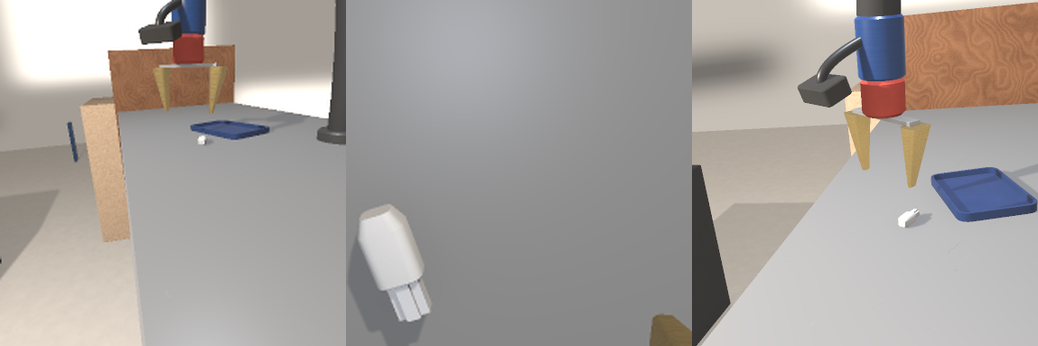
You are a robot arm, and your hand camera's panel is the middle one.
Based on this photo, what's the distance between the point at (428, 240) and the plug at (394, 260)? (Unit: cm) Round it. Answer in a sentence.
The direct distance between the point at (428, 240) and the plug at (394, 260) works out to 2 centimeters.
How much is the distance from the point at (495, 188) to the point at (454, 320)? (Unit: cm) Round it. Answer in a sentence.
The segment joining the point at (495, 188) and the point at (454, 320) has a length of 6 centimeters.
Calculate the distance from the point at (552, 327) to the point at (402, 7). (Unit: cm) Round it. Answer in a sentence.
Between the point at (552, 327) and the point at (402, 7), the distance is 13 centimeters.
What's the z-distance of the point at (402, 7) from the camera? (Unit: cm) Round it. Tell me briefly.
The point at (402, 7) is at a depth of 18 centimeters.
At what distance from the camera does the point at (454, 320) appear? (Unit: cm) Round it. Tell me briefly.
The point at (454, 320) is at a depth of 22 centimeters.
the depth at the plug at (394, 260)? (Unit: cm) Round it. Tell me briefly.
The plug at (394, 260) is at a depth of 19 centimeters.
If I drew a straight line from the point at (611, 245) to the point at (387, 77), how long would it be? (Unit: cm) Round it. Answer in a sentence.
A string stretched from the point at (611, 245) to the point at (387, 77) would measure 10 centimeters.
